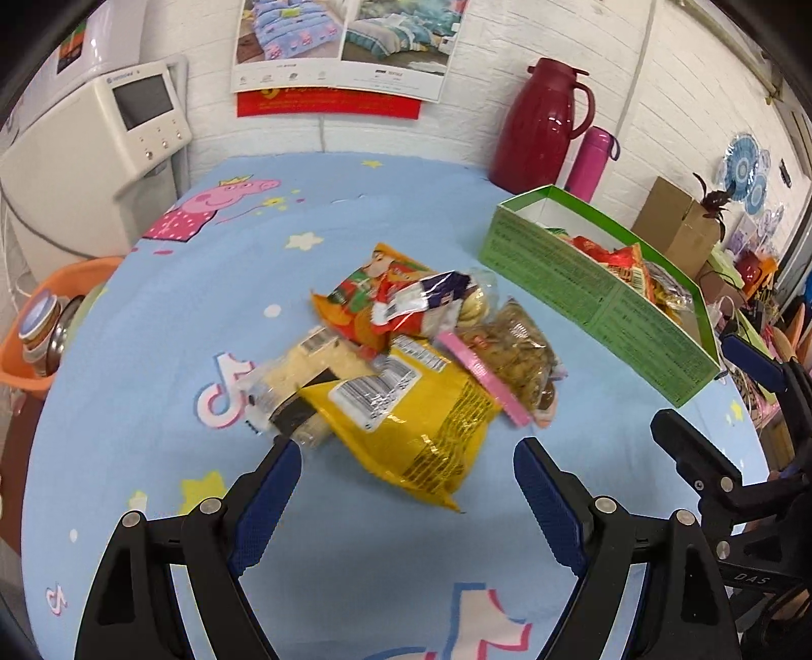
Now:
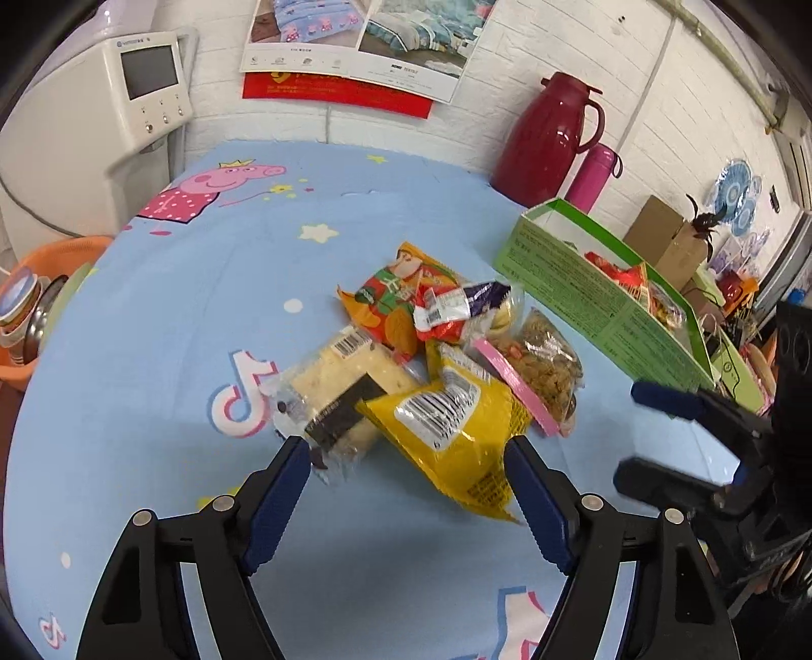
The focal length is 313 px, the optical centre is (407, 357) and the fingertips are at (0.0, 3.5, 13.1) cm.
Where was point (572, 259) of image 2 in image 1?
[554, 244]
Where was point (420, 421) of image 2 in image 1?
[350, 402]
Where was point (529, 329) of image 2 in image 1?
[499, 319]
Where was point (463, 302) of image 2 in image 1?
[419, 295]
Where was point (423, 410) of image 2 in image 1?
[353, 393]
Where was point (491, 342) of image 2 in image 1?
[457, 334]
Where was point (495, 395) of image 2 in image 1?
[442, 382]
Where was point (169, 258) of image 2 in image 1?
[168, 275]
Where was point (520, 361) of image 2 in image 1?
[486, 350]
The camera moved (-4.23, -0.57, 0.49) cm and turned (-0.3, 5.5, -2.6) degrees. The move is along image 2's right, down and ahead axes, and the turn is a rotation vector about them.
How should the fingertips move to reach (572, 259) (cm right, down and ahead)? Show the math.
Match in image 1: (554, 244)
Lens distortion: too large to triangulate
Estimated depth ≈ 25.4 cm
Right of the camera ≈ 15.5 cm
Down from the camera ≈ -9.2 cm
From the fingertips = (right, down, depth) − fingertips = (15.5, -9.2, 25.4) − (0.0, 3.5, 13.1) = (15.5, -12.7, 12.3) cm
Would the fingertips close on that exact spot? no
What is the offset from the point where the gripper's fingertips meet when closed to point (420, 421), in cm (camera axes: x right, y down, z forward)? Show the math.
Match in image 1: (350, 402)
Lens distortion: small
With the camera's turn undone = (350, 402) rotated by (0.3, -5.5, 2.6) degrees = (316, 398)
Disparity in x = 316 − 420 = -104 px
Pixels from centre = 316 − 407 = -91 px
Depth = (focal length × move right − pixels from centre × move ahead) ÷ disparity = (313 × (-4.23) − (-91) × 0.49) ÷ (-104) = (-1323.99 − (-44.59)) ÷ (-104) = -1279.4 ÷ (-104) = 12.3 cm
Right of the camera = (x − centre x) × depth ÷ focal length = (420 − 407) × 12.3 ÷ 313 = 0.5 cm
Down from the camera = (y − centre y) × depth ÷ focal length = (421 − 357) × 12.3 ÷ 313 = 2.5 cm
From the fingertips = (right, down, depth) − fingertips = (0.5, 2.5, 12.3) − (0.0, 3.5, 13.1) = (0.5, -1.0, -0.8) cm
Would the fingertips close on that exact spot? maybe
